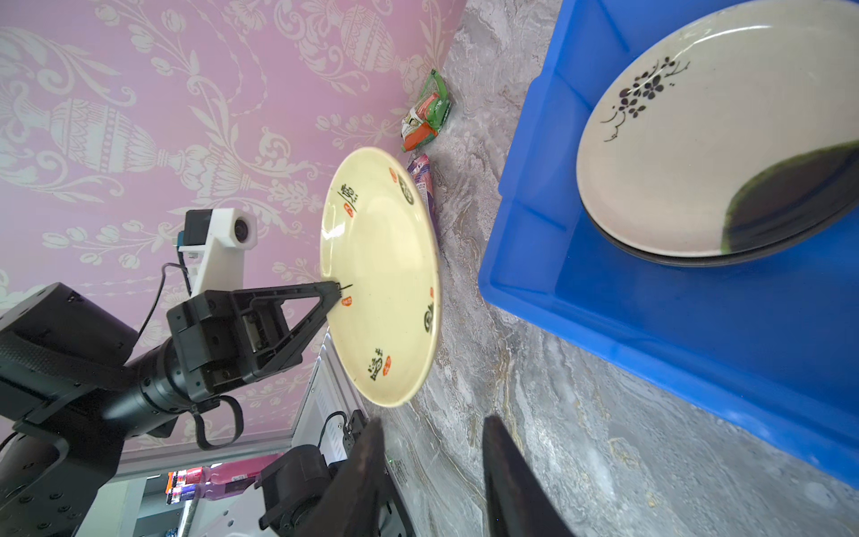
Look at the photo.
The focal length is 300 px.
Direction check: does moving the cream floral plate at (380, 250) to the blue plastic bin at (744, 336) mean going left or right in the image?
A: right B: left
A
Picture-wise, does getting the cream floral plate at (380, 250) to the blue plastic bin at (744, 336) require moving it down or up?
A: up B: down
B
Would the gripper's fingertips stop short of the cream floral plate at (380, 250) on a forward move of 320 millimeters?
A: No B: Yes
A
